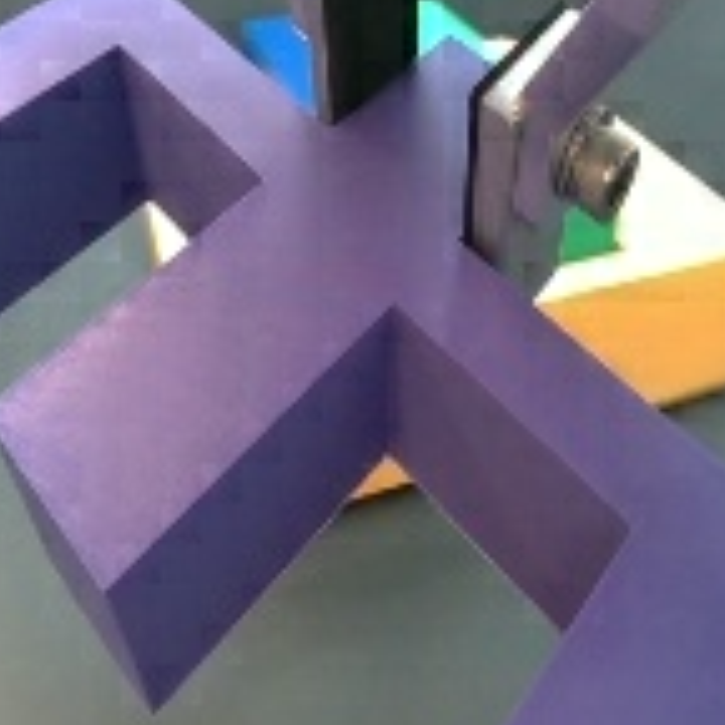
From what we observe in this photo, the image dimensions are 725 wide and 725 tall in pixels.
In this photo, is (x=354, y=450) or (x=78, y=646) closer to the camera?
(x=354, y=450)

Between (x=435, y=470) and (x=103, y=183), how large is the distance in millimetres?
90

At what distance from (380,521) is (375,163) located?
16.0 cm

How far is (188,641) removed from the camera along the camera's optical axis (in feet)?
0.398

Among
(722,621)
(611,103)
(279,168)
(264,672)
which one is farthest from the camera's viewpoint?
(611,103)

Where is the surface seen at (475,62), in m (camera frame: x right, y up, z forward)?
(0.023, 0.046, 0.159)

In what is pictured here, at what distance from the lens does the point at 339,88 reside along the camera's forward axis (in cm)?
14.7

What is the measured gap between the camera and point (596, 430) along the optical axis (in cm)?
11.5

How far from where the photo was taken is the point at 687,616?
100 millimetres

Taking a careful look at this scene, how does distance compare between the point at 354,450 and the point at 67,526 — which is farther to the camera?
the point at 354,450

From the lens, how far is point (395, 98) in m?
0.153

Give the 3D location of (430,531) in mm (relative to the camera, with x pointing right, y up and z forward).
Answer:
(25, -46, 283)

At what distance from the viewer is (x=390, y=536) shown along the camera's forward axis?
28.1cm

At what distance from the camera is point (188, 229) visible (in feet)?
0.570

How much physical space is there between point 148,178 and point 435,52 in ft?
0.221

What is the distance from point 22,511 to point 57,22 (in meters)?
0.172

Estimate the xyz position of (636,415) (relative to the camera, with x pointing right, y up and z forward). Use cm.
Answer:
(4.1, -0.6, 11.7)

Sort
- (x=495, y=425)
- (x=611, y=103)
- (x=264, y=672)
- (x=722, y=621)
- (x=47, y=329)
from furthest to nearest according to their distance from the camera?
(x=611, y=103) > (x=47, y=329) > (x=264, y=672) > (x=495, y=425) > (x=722, y=621)

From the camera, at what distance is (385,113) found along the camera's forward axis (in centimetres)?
15.1

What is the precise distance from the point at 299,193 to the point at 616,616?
0.247 feet

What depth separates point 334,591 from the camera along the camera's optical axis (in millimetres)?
265

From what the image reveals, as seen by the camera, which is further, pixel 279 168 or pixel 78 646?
pixel 78 646
